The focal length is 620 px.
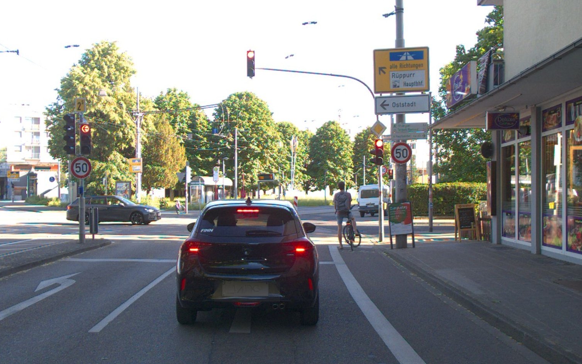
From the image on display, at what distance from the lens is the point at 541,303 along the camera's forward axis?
26.3ft

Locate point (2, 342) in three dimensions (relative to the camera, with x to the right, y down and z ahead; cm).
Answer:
(-294, 155, 621)

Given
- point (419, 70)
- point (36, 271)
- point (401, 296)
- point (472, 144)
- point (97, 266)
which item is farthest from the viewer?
point (472, 144)

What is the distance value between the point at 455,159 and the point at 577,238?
31.7 metres

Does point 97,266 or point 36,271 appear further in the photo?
point 97,266

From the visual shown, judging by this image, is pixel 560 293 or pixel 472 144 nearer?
pixel 560 293

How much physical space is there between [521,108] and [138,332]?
11.1 meters

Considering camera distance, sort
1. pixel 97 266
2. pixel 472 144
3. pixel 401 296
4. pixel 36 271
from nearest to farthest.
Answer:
pixel 401 296 → pixel 36 271 → pixel 97 266 → pixel 472 144

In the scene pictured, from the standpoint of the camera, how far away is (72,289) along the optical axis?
9.66 m

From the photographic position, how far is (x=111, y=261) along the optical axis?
1375 centimetres

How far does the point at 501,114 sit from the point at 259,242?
9.00 metres

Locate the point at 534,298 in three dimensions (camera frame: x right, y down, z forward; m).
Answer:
(3.23, 1.48, 8.35)

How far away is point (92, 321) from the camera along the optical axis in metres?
7.38

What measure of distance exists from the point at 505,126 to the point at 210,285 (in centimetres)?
938

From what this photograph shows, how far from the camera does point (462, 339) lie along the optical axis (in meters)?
6.74

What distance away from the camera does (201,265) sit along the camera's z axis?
22.9ft

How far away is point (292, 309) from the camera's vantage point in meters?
7.33

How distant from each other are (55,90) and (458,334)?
5549cm

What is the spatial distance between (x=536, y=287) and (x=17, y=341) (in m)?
7.08

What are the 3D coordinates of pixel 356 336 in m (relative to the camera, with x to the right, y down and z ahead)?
(0.72, 1.63, 6.84)

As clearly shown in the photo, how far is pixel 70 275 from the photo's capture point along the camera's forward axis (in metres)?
11.5

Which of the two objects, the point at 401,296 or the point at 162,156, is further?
the point at 162,156

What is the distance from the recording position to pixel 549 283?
9384 millimetres
